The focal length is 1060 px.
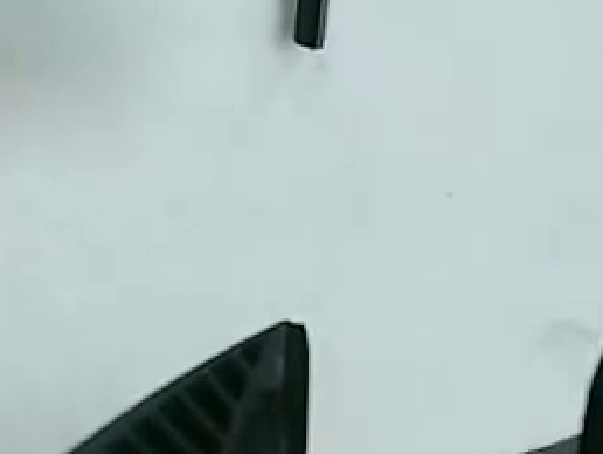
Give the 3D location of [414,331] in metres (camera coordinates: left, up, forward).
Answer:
(-0.026, -0.024, 0.246)

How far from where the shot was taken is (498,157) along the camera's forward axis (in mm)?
237

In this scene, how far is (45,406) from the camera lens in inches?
7.45

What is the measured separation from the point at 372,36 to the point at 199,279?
5.6 cm

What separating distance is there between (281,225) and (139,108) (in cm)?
4.4

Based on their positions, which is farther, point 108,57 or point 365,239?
point 365,239

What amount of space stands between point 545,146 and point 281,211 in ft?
0.25

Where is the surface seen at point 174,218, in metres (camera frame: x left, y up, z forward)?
(0.022, 0.001, 0.187)

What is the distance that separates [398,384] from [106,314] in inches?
3.48

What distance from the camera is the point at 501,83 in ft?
0.74

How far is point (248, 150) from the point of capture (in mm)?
191

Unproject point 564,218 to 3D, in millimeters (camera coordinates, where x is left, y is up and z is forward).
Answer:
(-66, 2, 264)

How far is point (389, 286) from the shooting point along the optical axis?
0.765 feet

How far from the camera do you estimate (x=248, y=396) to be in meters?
0.12

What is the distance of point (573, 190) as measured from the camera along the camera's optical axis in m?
0.26

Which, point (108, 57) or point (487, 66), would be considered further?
point (487, 66)

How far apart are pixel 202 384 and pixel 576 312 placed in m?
0.19

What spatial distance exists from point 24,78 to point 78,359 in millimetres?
55

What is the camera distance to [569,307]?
0.928 ft

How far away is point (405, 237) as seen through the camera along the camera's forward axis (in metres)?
0.23
